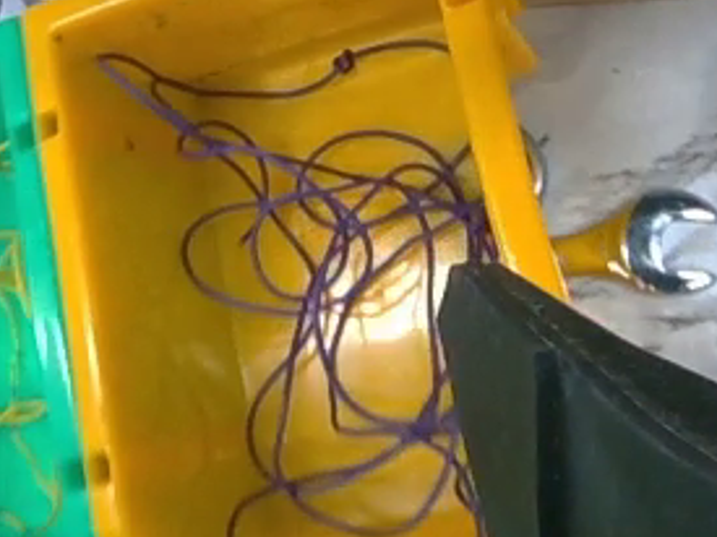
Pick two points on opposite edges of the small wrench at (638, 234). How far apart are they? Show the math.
True size ≈ 2.5 cm
Edge pixels: (638, 199), (638, 288)
Apparent size = 288 - 199 = 89 px
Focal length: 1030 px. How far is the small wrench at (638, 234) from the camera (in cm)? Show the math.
Distance from the camera = focal length * true size / apparent size = 1030 * 2.5 / 89 = 28.9 cm
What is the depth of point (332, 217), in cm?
31.2
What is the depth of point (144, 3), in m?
0.267
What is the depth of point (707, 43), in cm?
29.0
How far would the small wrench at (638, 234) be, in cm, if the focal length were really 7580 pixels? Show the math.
Distance from the camera = focal length * true size / apparent size = 7580 * 2.5 / 89 = 212.9 cm
